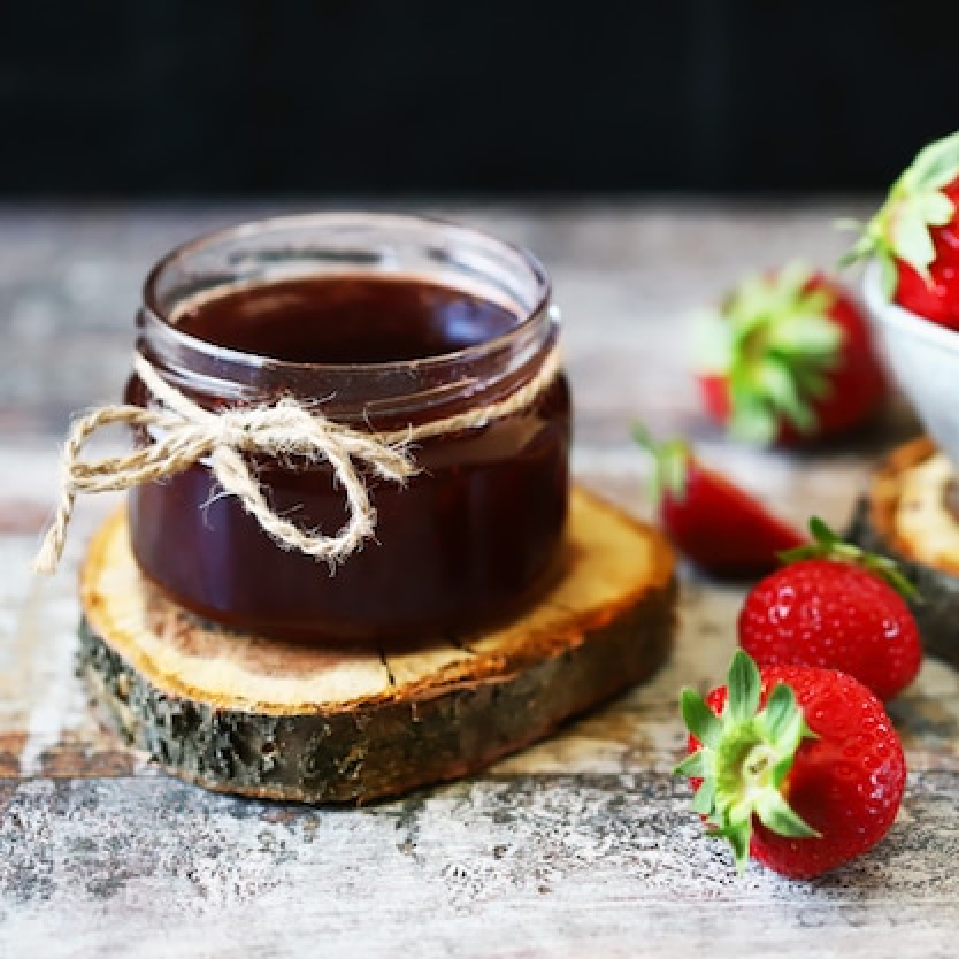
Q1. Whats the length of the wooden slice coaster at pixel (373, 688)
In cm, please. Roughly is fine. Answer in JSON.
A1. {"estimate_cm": 10}

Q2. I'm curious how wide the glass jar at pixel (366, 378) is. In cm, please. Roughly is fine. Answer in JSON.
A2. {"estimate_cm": 8}

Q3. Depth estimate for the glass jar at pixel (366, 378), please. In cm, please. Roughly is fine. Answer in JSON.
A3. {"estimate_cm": 52}

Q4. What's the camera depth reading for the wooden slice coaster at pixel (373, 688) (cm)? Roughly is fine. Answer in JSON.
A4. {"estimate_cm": 53}

